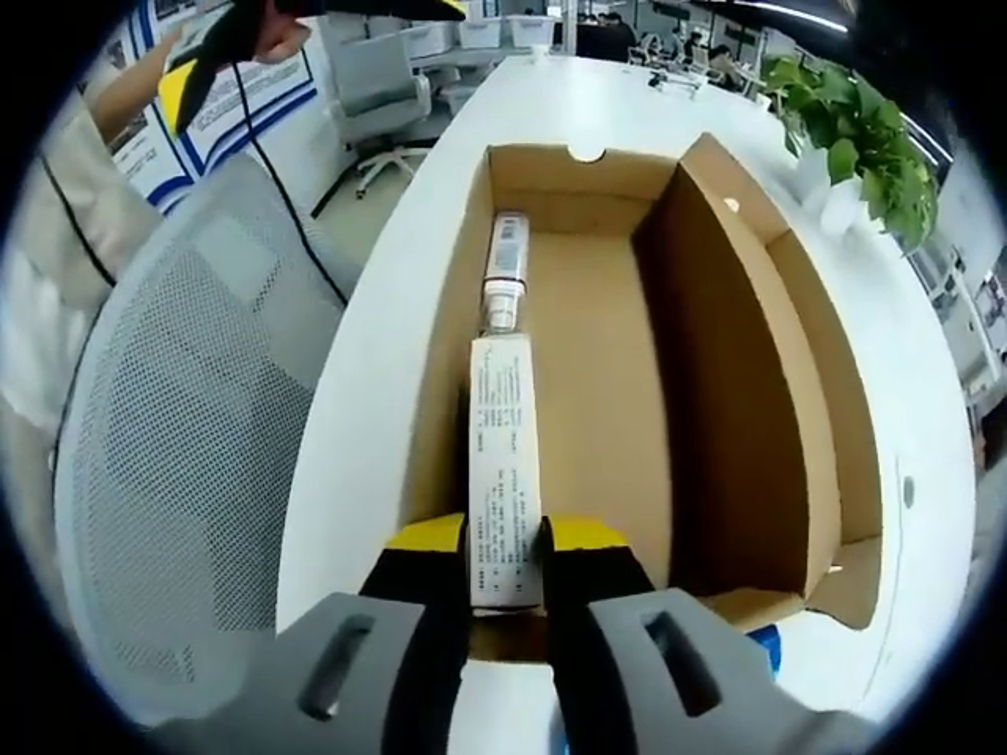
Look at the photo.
Q1. In the photo, does the box located at x=740, y=362 lie right or left of the long white printed tube?
A1. right

Q2. is the long white printed tube narrow enough for a gripper opening of 3.9 cm? Yes or no?
A2. yes

